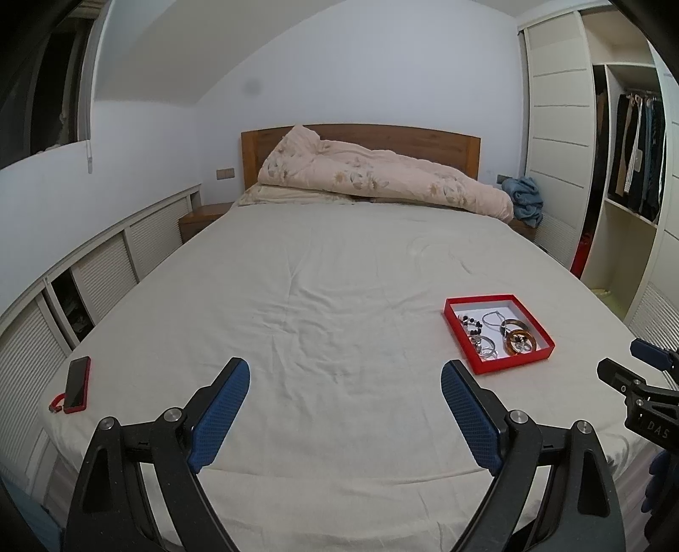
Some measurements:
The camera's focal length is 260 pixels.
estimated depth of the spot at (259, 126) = 1.6 m
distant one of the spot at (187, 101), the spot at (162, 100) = The spot at (187, 101)
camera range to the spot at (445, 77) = 1.4 m
